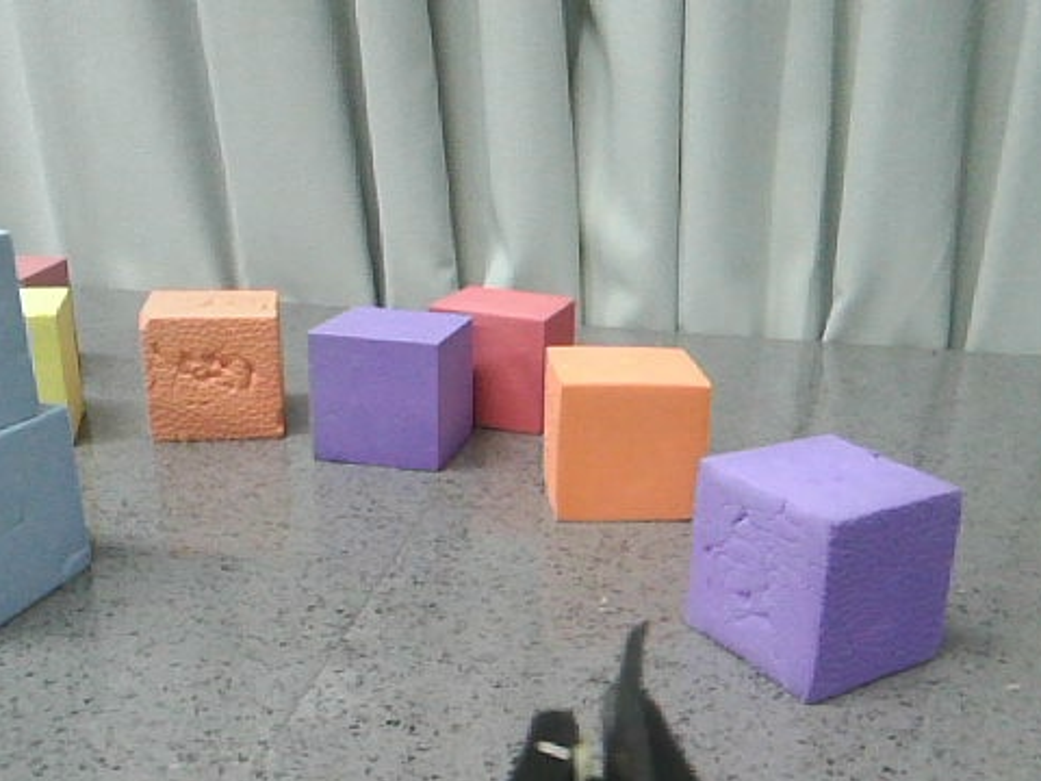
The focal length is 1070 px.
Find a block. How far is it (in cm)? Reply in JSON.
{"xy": [625, 434], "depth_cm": 42.4}
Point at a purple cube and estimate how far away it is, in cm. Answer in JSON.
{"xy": [825, 541], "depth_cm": 29.9}
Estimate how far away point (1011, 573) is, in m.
0.410
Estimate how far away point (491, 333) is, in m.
0.524
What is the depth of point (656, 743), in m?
0.103
